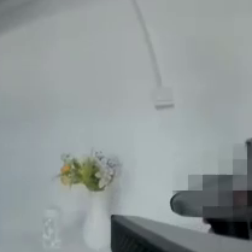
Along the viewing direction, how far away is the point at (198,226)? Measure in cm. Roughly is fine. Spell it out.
eighty-three centimetres
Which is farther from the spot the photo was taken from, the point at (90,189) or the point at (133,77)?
the point at (133,77)
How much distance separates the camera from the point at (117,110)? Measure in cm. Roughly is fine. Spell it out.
ninety-five centimetres
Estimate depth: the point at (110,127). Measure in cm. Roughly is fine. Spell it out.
ninety-three centimetres
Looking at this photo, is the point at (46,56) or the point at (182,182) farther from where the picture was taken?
the point at (46,56)
